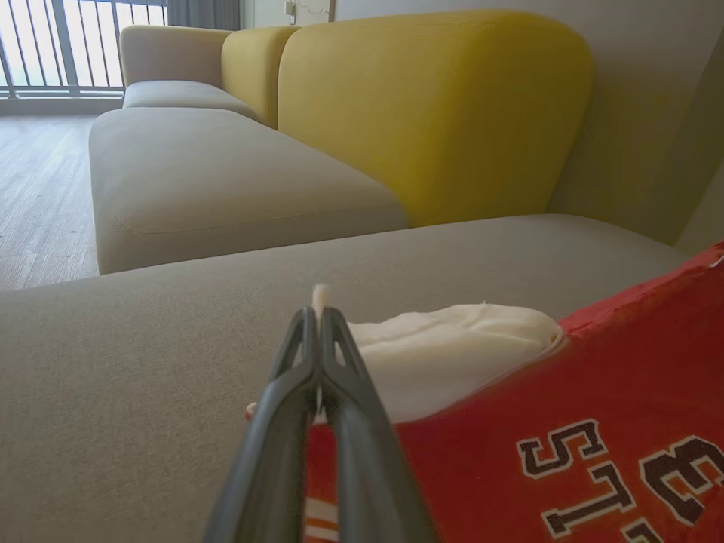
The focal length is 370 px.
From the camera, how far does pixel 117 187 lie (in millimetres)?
619

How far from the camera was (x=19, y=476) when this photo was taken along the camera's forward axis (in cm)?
15.8

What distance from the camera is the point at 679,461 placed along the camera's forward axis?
232 mm

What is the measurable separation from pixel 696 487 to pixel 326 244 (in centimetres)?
36.3

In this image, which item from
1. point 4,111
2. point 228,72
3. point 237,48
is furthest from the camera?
point 4,111

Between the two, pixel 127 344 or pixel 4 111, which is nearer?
pixel 127 344

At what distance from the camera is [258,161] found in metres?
0.811

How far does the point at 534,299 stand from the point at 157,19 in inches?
153.04

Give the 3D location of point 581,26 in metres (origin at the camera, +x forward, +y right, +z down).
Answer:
(0.792, 0.439, -0.493)

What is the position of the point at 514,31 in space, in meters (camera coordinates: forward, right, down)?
(0.669, 0.259, -0.411)

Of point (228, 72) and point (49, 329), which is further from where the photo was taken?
point (228, 72)

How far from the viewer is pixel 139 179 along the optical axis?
63.6 cm

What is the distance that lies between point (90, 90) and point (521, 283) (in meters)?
3.920

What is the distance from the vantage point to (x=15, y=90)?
105.06 inches

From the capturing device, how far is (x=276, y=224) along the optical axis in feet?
2.040

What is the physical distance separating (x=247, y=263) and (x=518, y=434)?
0.284 metres

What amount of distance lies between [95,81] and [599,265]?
3.953 meters

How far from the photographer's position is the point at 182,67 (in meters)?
2.332

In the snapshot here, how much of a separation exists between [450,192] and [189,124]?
836 millimetres

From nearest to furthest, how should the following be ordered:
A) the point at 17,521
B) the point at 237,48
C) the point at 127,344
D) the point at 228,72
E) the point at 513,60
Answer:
the point at 17,521
the point at 127,344
the point at 513,60
the point at 237,48
the point at 228,72

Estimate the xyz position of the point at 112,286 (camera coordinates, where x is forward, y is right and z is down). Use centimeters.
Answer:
(31.5, -23.1, 1.4)

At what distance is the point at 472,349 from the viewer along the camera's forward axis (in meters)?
0.141

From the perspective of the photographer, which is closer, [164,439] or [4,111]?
[164,439]
